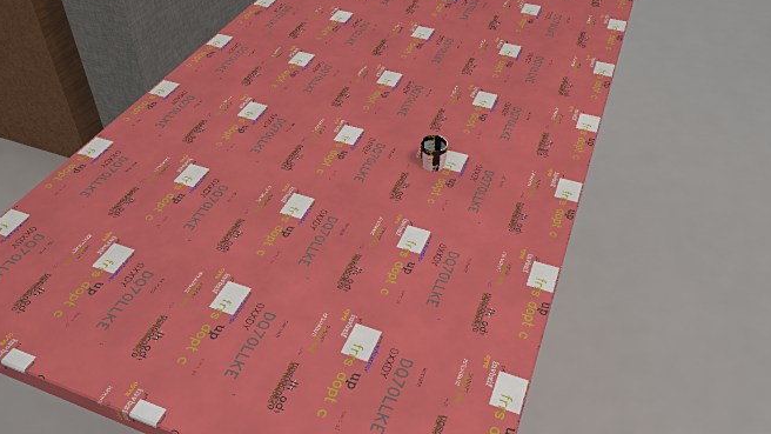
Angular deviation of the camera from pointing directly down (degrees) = 45
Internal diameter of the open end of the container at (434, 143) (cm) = 3
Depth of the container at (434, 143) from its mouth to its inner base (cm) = 3
